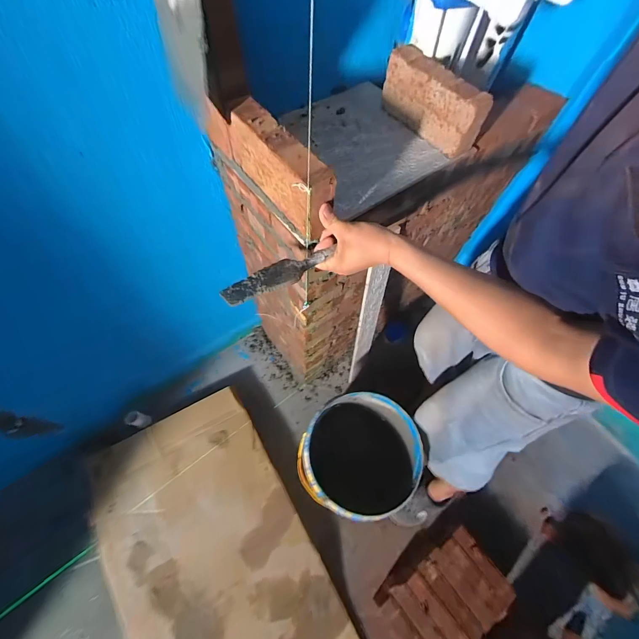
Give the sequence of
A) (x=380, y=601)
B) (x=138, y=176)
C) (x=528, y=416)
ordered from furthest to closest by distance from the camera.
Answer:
(x=380, y=601), (x=138, y=176), (x=528, y=416)

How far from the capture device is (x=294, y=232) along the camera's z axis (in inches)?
20.42

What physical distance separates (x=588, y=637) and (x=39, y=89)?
1.812m

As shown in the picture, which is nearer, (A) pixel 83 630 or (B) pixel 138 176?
(B) pixel 138 176

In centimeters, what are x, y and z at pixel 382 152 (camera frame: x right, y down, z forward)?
(12.5, -33.2, 62.8)

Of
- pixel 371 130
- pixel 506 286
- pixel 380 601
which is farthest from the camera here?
pixel 380 601

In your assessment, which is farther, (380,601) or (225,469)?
(225,469)

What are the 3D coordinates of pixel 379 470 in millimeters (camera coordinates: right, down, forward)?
(183, 465, 975)

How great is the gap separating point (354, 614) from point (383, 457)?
1.315 ft

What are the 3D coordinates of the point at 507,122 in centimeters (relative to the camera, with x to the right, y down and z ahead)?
(41.3, -43.1, 69.4)

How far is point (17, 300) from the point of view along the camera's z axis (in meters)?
0.676

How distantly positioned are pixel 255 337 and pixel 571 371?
3.740ft

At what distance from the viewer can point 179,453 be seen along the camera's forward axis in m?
1.060

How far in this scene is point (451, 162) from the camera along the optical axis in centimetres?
61.5

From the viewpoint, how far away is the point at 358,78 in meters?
0.711

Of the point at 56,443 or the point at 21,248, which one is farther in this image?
the point at 56,443

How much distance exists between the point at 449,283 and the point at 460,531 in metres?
0.989

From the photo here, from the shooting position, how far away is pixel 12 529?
1.143 metres

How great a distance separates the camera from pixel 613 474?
3.783 feet

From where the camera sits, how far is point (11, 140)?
612mm

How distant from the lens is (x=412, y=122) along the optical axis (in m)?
0.649

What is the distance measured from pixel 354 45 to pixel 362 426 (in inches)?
43.53

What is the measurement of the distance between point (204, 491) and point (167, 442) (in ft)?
0.683
